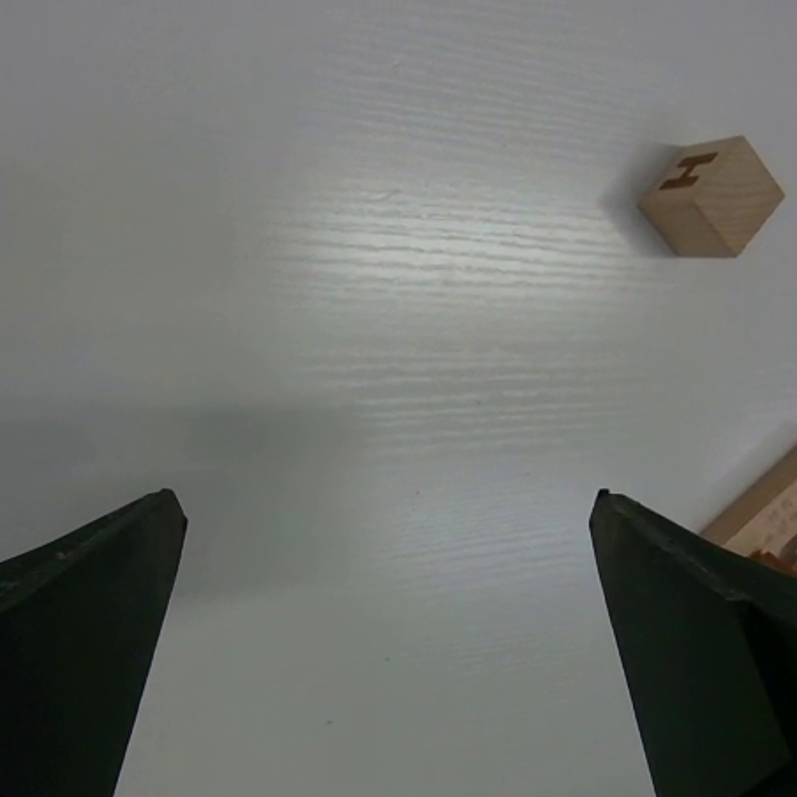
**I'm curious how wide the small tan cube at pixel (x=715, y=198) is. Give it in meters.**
0.038 m.

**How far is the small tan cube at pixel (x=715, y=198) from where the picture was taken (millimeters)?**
231 mm.

